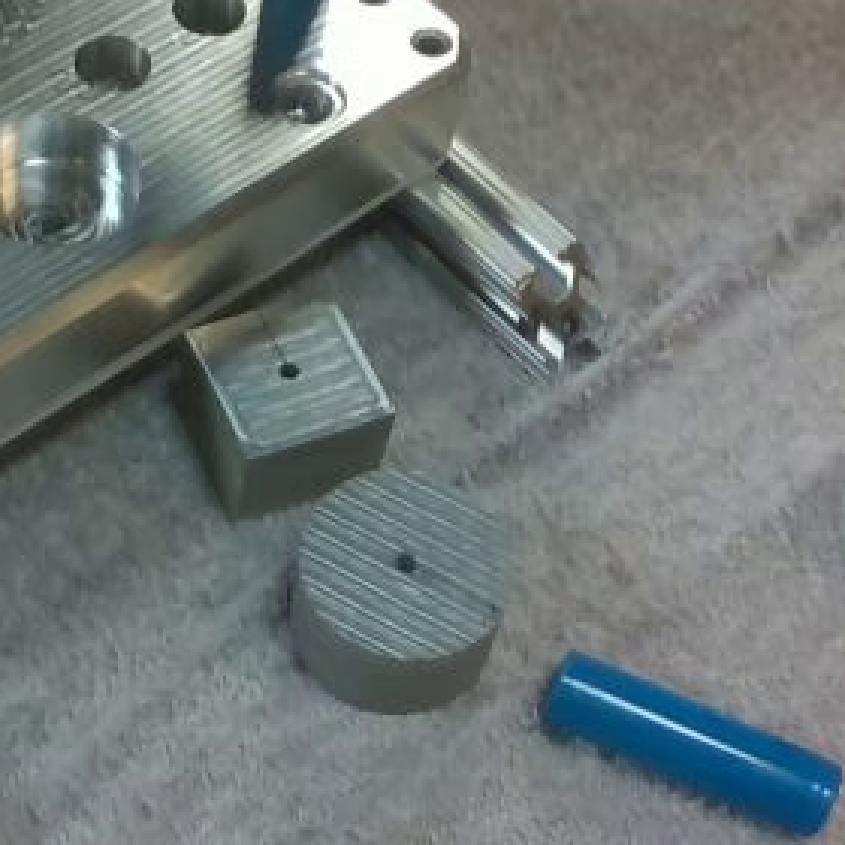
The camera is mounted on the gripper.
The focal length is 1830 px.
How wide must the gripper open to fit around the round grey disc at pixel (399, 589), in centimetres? It measures about 4.6 centimetres.
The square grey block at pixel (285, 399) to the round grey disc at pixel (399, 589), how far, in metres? ~0.054 metres
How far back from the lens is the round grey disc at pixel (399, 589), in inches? Somewhere near 15.6 inches.
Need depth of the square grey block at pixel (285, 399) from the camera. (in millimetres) Approximately 418 millimetres.
